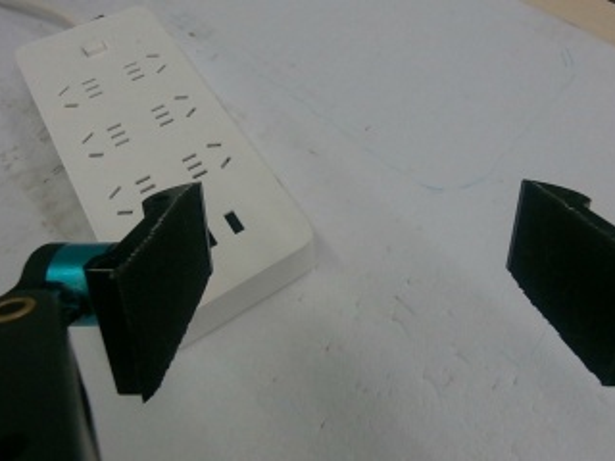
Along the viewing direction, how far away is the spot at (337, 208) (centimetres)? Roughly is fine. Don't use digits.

Twenty-three centimetres

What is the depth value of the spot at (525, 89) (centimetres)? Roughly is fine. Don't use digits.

Twenty-seven centimetres

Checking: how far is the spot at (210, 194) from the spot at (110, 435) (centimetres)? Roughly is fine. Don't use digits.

Eleven centimetres

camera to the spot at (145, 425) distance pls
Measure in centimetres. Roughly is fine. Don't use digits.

Eighteen centimetres

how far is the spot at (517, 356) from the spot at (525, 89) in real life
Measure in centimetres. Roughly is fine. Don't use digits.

Eighteen centimetres

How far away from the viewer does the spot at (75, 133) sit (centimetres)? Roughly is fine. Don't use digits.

Twenty-two centimetres

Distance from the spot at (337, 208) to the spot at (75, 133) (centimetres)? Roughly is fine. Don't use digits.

Fourteen centimetres

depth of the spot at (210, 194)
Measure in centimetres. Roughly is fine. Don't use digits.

Twenty centimetres

